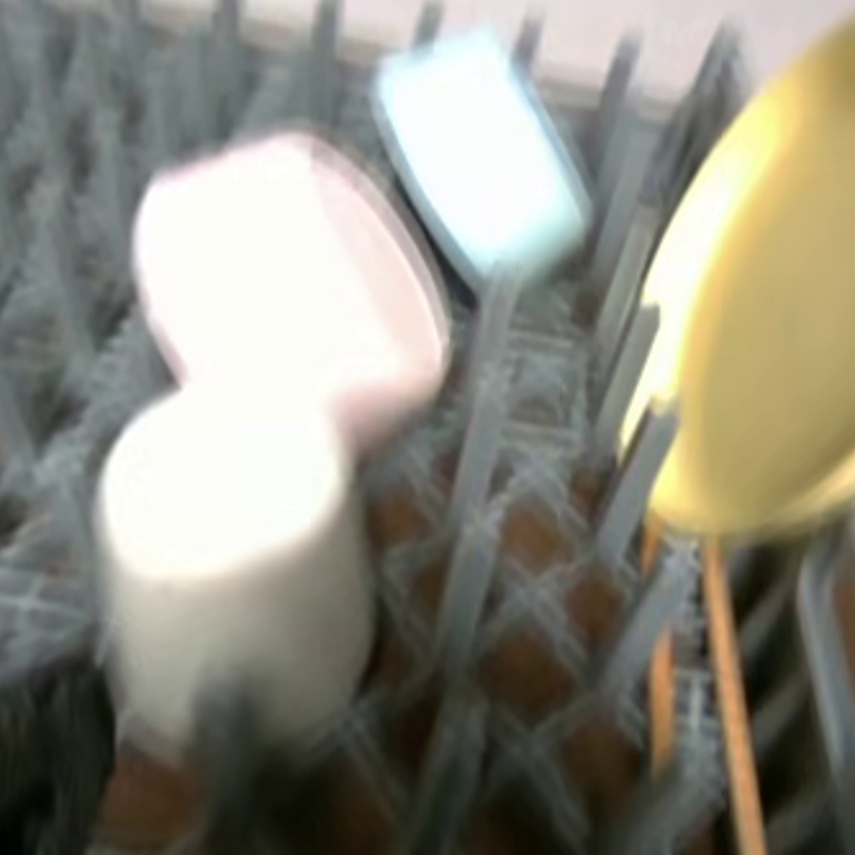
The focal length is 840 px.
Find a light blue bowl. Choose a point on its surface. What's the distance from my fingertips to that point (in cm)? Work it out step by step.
Where the fingertips would meet: at (474, 689), depth ~ 9.5 cm
Light blue bowl: at (478, 147), depth ~ 32.0 cm
Forward = object depth - fingertip depth = 32.0 - 9.5 = 22.5 cm
Right of the fingertips ~ -0.1 cm
Down from the fingertips ~ -12.8 cm
Straight-line distance = sqrt(forward**2 + right**2 + down**2) = sqrt(22.5**2 + (-0.1)**2 + (-12.8)**2) = 25.9 cm
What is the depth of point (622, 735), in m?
0.27
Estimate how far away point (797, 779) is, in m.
0.24
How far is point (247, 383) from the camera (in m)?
0.23
